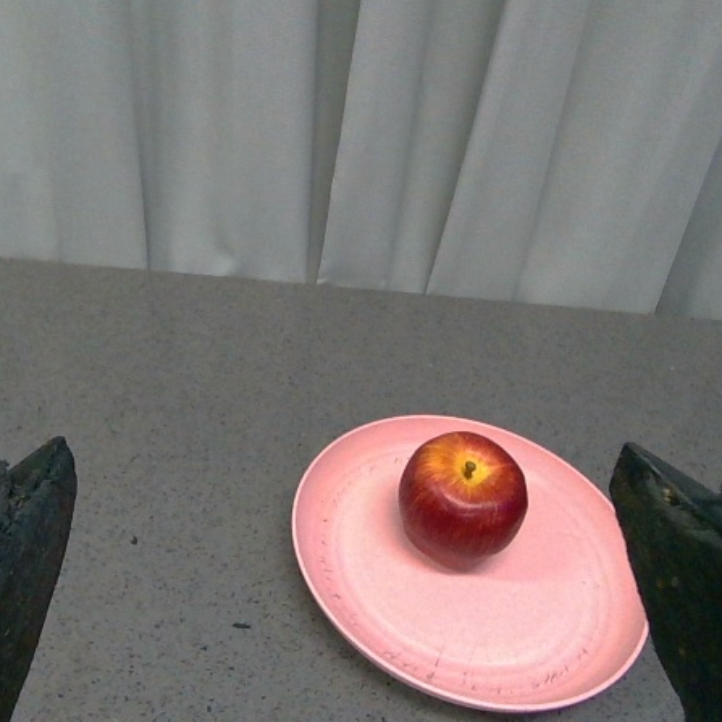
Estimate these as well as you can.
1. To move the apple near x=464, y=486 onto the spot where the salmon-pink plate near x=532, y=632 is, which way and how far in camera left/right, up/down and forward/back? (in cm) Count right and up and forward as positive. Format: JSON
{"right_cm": 3.9, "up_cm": -8.6, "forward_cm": -0.8}
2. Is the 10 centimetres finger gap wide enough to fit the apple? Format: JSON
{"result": true}
